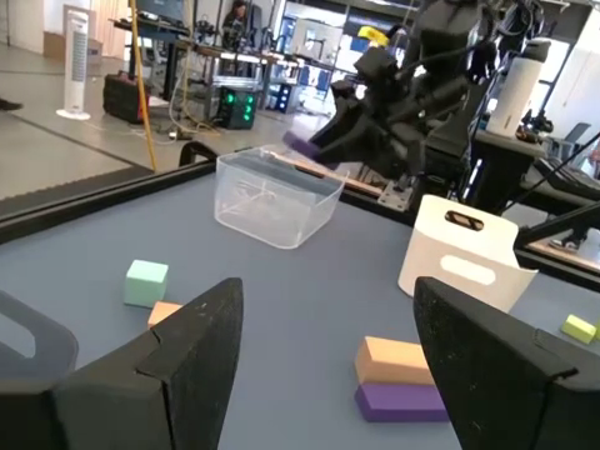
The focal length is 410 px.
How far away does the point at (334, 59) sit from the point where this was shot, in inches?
Approximately 159.9 inches.

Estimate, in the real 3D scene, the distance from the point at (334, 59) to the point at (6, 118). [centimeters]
~296.9 centimeters

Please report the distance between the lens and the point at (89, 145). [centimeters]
It's 312.0 centimeters away.

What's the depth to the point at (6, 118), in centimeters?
323.9 centimeters from the camera.

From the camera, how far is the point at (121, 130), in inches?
144.0 inches from the camera.

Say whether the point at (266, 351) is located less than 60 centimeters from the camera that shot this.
Yes

